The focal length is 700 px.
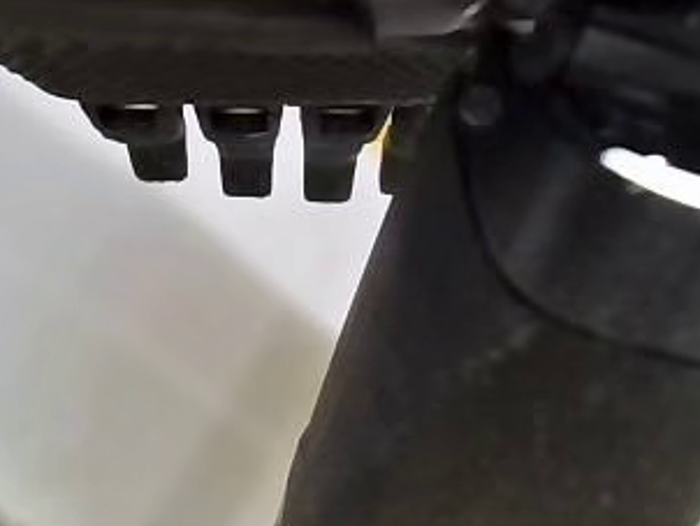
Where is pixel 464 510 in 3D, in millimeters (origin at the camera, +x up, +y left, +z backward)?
(-22, -10, -66)

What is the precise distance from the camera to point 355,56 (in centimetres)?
6.1

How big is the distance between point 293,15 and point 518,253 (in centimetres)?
2.6

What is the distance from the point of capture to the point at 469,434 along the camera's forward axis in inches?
2.48

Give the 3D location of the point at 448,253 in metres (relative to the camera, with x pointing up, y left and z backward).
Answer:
(0.001, -0.008, -0.060)

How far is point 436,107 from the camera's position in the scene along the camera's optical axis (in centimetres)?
6.1

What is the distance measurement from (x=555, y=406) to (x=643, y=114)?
0.025m

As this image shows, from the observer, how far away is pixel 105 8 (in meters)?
0.053

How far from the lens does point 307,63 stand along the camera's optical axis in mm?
64

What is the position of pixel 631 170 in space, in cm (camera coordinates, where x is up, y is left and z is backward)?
(0.7, -2.1, -5.4)

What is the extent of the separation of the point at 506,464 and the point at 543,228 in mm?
22

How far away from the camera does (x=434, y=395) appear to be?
0.063 m

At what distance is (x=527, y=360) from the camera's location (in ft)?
0.196

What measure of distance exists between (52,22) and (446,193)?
35 mm

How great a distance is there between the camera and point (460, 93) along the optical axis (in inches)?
2.32

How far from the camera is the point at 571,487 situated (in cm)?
6.4
